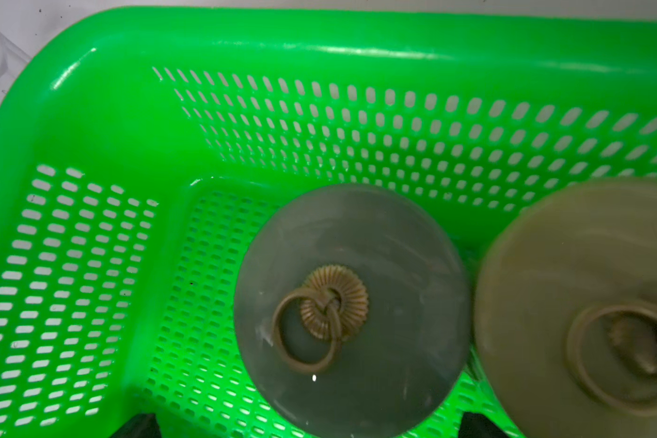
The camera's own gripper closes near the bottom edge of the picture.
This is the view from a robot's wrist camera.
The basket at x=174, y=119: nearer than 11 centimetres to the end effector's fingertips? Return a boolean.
false
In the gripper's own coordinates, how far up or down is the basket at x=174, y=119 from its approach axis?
up by 7.0 centimetres
